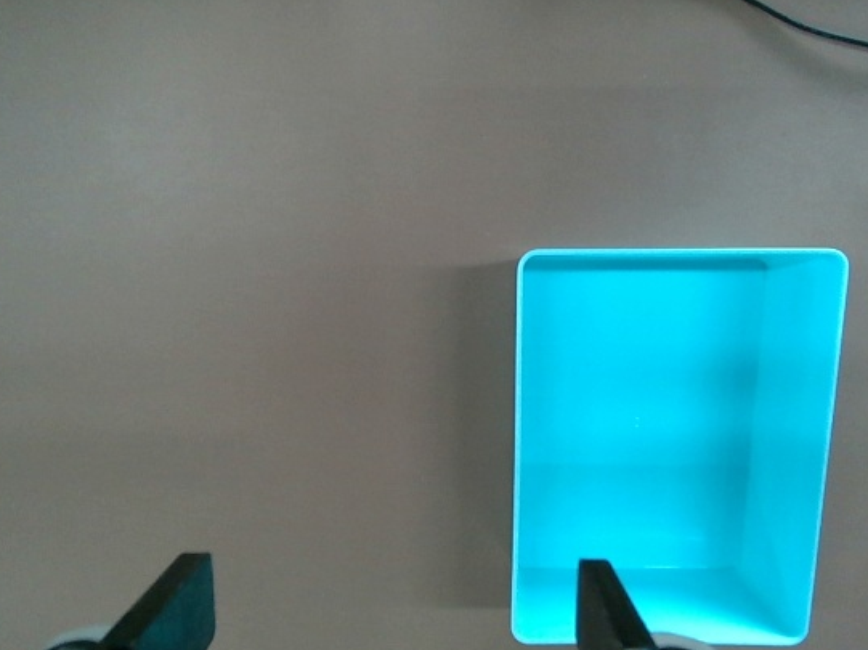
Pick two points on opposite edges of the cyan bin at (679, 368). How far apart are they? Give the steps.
True size ≈ 25.5 cm
Edge pixels: (516, 443), (827, 448)
Size in pixels = √((827 - 516)² + (448 - 443)²) = 311 px
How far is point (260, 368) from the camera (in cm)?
57.6
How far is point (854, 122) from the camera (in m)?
0.53
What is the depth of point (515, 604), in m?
0.53
